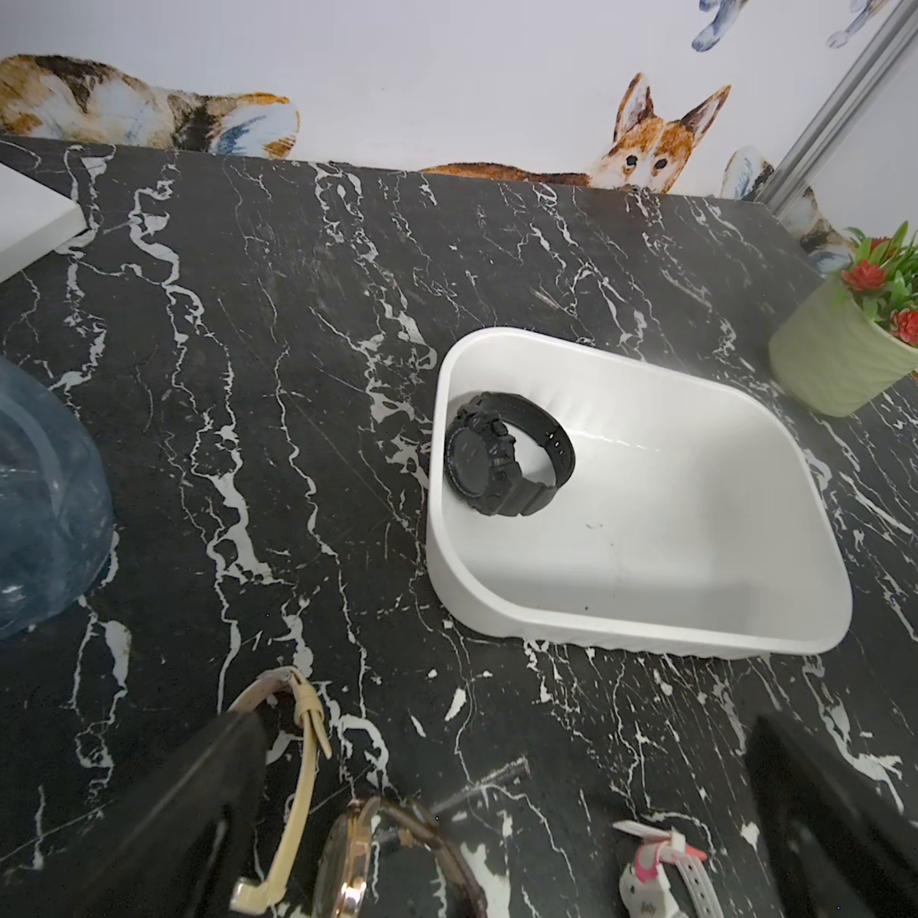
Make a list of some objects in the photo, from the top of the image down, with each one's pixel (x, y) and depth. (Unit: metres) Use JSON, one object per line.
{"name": "black wristwatch", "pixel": [480, 465], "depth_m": 0.276}
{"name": "white plastic tray", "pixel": [690, 519], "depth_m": 0.357}

